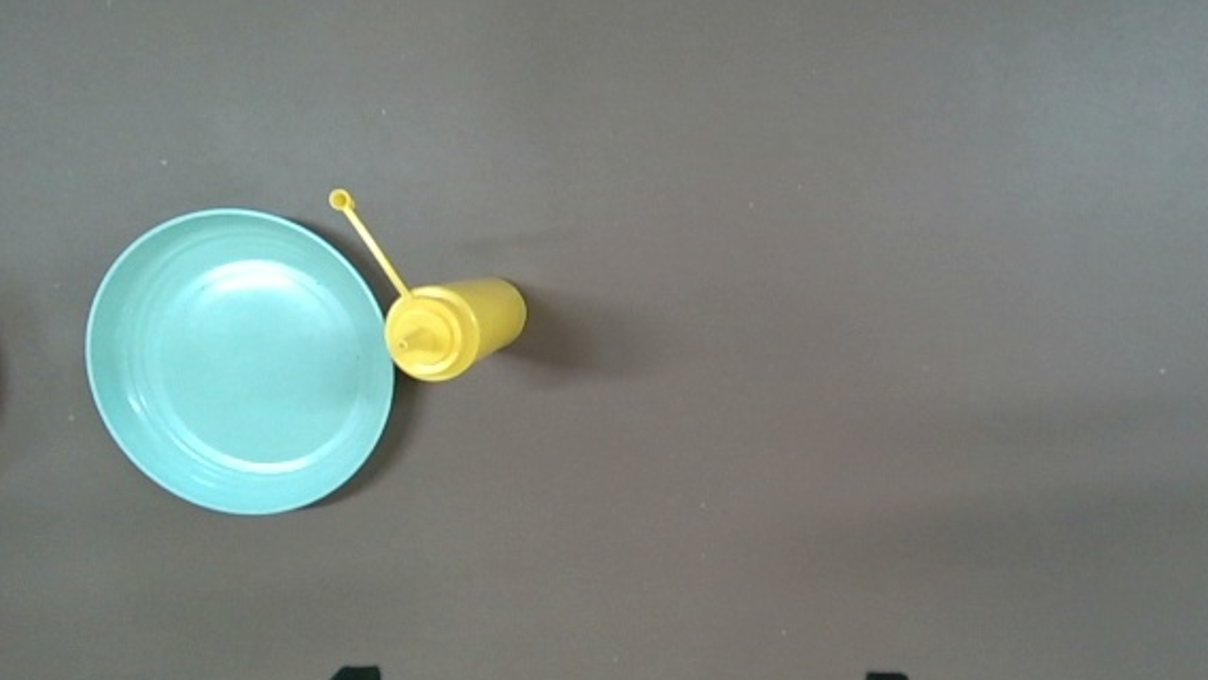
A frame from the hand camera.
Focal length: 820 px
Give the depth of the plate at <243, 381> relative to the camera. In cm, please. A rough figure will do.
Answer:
Looks like 54 cm.
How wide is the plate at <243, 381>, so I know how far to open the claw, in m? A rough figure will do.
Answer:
Somewhere near 0.20 m.
